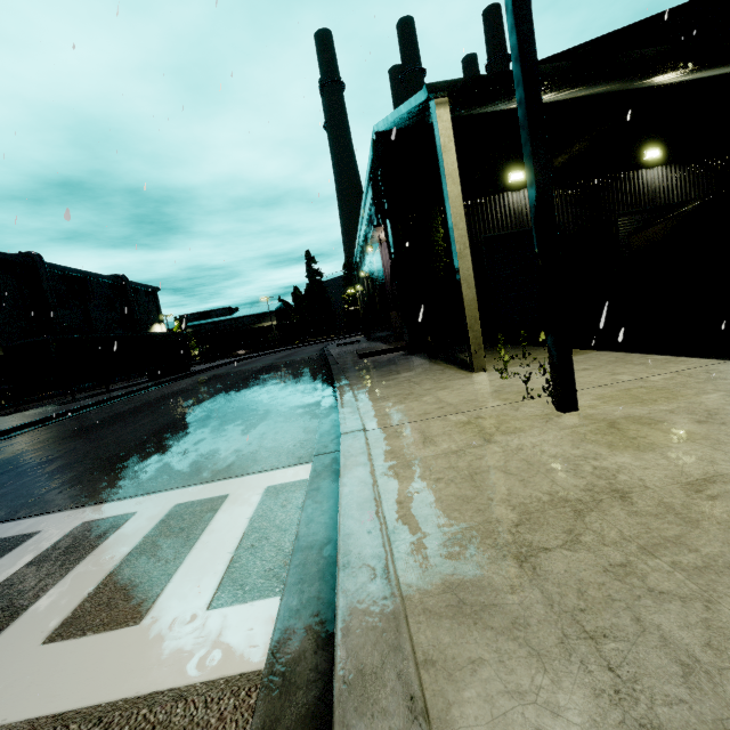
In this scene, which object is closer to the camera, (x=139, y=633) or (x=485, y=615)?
(x=485, y=615)

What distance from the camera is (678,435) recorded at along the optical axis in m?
3.04

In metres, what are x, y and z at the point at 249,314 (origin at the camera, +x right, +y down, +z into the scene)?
(-23.93, -10.49, 75.44)

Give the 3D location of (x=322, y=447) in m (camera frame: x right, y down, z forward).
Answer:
(-0.59, 1.13, 5.00)

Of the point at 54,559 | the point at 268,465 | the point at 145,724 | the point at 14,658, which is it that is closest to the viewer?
the point at 145,724

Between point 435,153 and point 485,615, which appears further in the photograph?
point 435,153

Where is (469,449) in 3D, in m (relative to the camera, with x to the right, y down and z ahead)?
(1.01, 0.82, 3.52)

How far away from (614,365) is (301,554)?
568 cm

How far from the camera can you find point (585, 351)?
7531 millimetres

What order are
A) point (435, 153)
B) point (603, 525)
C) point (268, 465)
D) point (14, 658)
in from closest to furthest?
point (603, 525)
point (14, 658)
point (268, 465)
point (435, 153)

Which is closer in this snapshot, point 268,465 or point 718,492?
point 718,492

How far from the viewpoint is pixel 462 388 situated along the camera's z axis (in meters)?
6.20

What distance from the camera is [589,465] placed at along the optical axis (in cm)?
279

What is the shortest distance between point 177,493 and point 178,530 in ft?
3.65

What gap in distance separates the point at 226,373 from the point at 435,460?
79.8 feet

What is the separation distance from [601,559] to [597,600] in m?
0.29

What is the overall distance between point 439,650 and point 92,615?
247 cm

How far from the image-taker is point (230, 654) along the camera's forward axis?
78.2 inches

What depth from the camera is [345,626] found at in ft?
5.48

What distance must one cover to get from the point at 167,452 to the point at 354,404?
11.5 ft

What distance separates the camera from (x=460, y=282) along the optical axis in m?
7.25

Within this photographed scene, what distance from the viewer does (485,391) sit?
568 centimetres

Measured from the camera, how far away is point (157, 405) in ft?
45.6
